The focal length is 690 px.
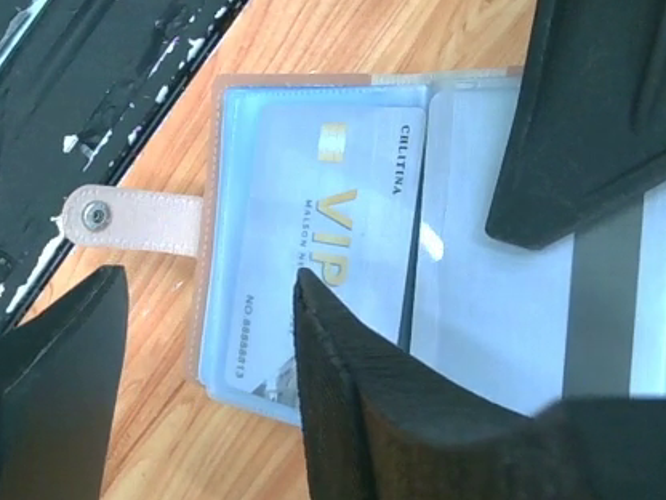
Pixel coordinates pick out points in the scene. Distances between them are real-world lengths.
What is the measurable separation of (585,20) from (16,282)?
225mm

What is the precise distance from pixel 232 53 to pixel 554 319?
175 mm

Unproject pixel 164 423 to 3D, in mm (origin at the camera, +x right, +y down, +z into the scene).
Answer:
(-69, 71, 279)

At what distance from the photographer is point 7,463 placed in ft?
0.236

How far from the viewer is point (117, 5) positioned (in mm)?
266

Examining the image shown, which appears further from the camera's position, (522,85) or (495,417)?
(522,85)

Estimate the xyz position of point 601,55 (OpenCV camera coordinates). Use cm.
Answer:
(5.4, -4.0, 14.6)

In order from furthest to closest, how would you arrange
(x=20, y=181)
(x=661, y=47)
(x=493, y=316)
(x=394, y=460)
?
(x=20, y=181)
(x=493, y=316)
(x=661, y=47)
(x=394, y=460)

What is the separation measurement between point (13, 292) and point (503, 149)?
0.664 feet

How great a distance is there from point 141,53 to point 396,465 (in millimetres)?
246

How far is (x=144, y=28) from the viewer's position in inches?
10.57

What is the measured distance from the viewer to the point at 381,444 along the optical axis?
0.212 feet

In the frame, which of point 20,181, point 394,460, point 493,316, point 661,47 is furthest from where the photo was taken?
point 20,181

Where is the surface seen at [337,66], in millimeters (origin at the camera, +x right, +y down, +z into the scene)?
(1, -75, 281)

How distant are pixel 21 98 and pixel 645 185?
0.747 ft

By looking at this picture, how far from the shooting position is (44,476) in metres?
0.087

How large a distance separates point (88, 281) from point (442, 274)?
0.273 ft

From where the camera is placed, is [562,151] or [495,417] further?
[562,151]

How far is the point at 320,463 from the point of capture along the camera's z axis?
0.344ft

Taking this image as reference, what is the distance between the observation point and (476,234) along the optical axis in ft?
0.547

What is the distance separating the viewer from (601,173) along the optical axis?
0.481 feet

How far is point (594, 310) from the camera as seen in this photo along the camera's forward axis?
152mm
